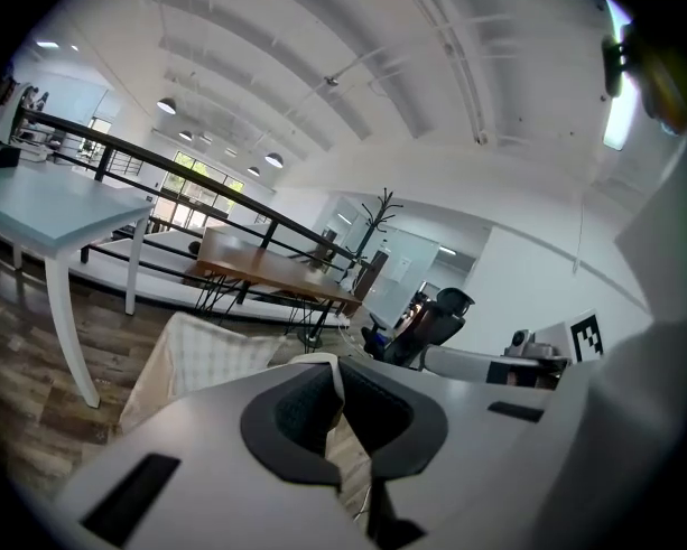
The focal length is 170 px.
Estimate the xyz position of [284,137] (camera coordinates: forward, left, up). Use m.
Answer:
(4.251, 1.799, 4.308)

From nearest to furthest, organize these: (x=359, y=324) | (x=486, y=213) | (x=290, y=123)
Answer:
(x=486, y=213) < (x=359, y=324) < (x=290, y=123)

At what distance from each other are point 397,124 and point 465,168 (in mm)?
1727

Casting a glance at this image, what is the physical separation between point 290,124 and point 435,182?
13.554ft

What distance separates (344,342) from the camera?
2.122 meters

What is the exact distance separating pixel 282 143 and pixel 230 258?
20.122 feet

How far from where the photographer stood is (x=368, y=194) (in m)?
3.043

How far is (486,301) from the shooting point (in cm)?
138.2

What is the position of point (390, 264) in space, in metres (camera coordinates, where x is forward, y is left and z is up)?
(4.504, -1.274, 0.276)

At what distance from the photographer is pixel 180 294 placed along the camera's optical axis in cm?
105.6

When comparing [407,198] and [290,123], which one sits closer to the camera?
[407,198]

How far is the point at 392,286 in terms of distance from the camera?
4.292 metres

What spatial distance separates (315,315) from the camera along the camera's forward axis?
6.713 feet

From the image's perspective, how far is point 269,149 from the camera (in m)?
5.050

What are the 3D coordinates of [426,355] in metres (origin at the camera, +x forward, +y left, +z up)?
(0.140, -0.077, -0.074)

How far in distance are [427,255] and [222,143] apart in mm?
7592

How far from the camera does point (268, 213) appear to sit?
1250 mm

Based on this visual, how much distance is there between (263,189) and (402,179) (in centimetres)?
552.3

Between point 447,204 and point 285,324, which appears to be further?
point 447,204

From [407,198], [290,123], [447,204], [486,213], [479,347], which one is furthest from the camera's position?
[290,123]

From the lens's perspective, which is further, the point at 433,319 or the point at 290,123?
the point at 290,123

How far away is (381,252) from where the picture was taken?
251.4cm

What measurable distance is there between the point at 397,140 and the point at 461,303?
11.482 feet
